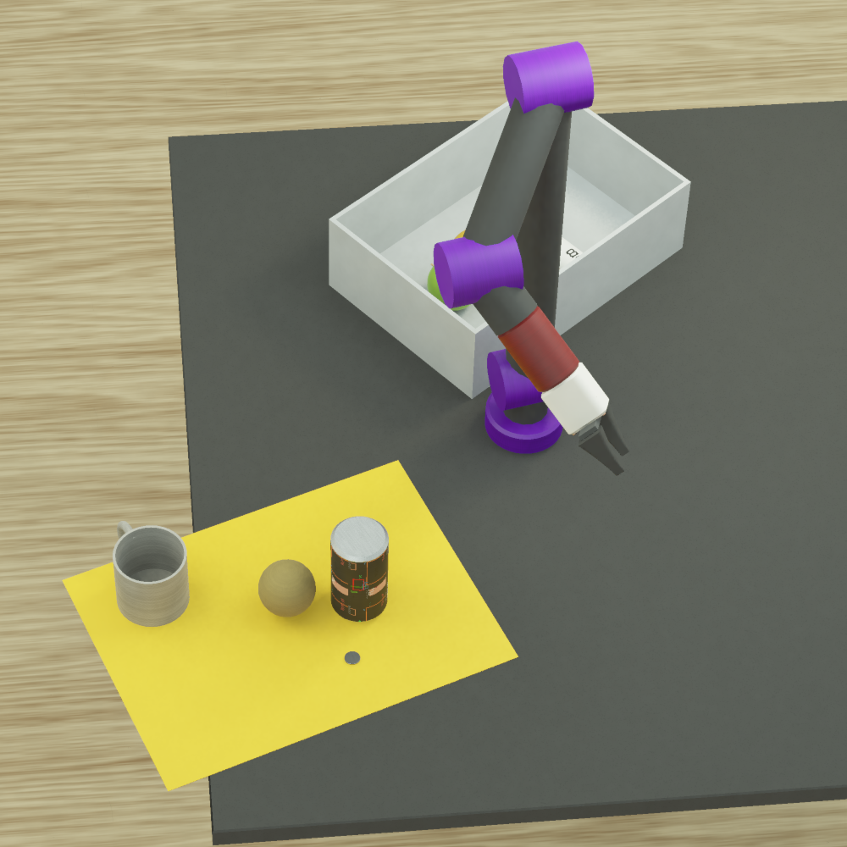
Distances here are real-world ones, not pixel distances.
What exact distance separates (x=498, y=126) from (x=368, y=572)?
74.7 centimetres

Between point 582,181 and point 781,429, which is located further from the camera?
point 582,181

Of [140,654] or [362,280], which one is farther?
[362,280]

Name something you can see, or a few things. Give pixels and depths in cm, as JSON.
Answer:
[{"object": "can", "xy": [359, 568], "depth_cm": 336.7}, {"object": "mug", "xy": [150, 574], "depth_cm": 348.3}]

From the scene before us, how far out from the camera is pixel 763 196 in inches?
154.01

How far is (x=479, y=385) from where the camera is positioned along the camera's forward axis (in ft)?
12.037

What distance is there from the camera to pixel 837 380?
3707 mm

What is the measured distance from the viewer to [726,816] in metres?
4.352

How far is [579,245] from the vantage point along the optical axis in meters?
3.843

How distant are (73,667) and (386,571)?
1.210 metres

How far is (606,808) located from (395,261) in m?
0.849

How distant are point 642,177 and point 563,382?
2.234 ft

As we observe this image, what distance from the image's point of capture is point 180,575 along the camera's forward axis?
3398 millimetres

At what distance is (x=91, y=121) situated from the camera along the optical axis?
5257 millimetres

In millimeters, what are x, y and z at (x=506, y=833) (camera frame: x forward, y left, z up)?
(4325, -121, -595)

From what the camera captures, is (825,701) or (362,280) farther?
(362,280)

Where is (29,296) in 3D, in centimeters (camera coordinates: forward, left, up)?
(498.5, 65.9, 21.3)

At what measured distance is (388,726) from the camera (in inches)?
132.21
